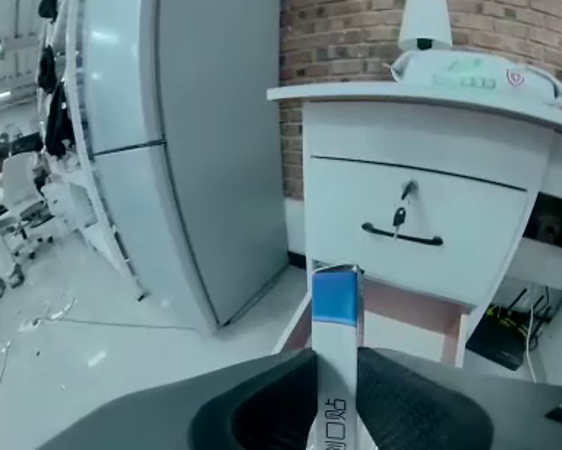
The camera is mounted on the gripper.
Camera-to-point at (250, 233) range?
88.1 centimetres
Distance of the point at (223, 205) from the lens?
73.4 centimetres
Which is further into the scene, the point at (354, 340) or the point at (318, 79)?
the point at (318, 79)
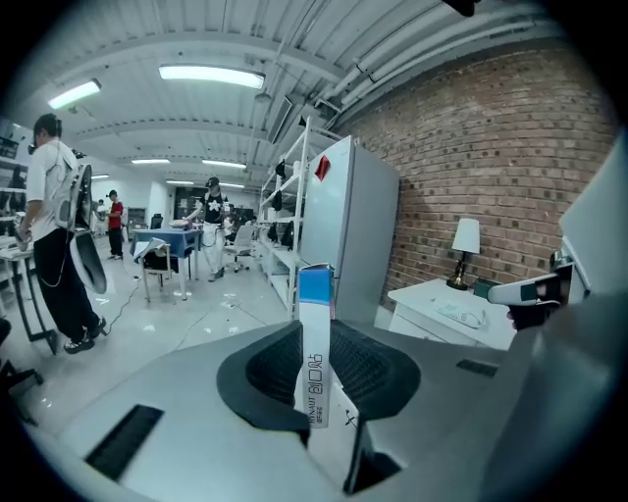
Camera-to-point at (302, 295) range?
10.2 centimetres
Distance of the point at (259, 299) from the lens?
180.0 centimetres
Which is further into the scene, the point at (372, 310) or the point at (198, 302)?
the point at (198, 302)
